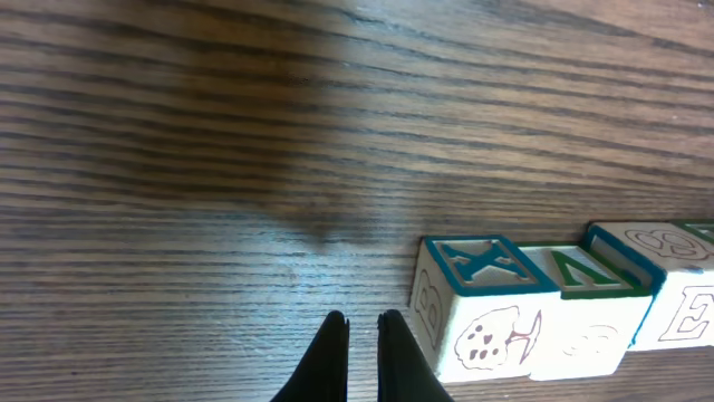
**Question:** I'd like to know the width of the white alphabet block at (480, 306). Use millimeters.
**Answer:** 41

